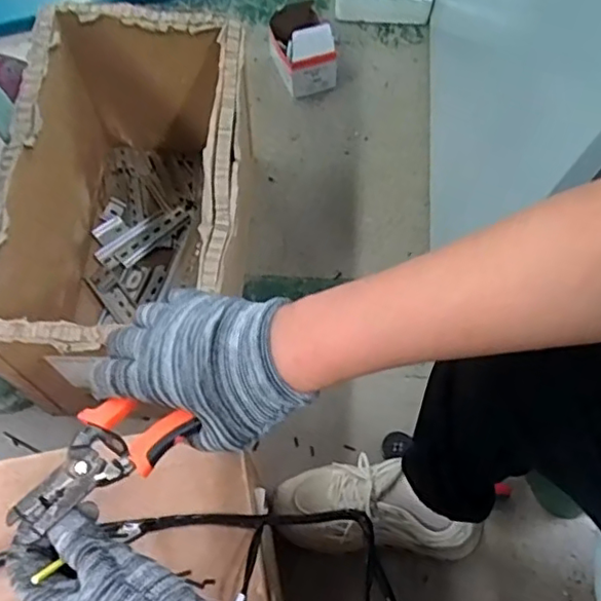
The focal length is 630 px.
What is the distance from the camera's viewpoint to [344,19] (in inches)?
45.64

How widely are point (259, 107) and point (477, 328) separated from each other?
0.804m

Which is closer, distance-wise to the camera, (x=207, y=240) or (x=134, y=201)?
(x=207, y=240)

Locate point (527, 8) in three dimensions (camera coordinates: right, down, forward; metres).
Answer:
(0.394, -0.502, 1.102)

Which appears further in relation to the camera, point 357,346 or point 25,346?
point 25,346

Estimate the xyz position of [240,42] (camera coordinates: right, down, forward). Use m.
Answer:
(-0.071, -0.311, 0.793)

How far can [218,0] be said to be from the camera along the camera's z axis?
3.878 ft

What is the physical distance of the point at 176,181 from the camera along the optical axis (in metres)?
0.973

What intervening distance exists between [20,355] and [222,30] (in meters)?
0.451

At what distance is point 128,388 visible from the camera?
0.383m

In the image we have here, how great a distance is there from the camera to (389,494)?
0.671 m

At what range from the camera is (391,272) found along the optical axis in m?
0.368

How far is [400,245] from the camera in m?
0.942

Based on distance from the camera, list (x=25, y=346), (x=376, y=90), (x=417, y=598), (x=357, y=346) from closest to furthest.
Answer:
(x=357, y=346) → (x=25, y=346) → (x=417, y=598) → (x=376, y=90)

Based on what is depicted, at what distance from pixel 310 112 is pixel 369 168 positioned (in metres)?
0.145

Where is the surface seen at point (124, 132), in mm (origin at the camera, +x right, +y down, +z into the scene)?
(-258, -247, 967)

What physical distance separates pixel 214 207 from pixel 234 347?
0.346 metres

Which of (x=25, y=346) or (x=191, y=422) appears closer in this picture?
(x=191, y=422)

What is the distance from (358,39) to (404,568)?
2.897ft

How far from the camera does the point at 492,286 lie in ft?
1.103

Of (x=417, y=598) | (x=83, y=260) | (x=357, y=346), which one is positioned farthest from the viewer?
(x=83, y=260)

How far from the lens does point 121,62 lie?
0.857 meters

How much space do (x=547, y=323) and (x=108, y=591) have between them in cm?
27.5
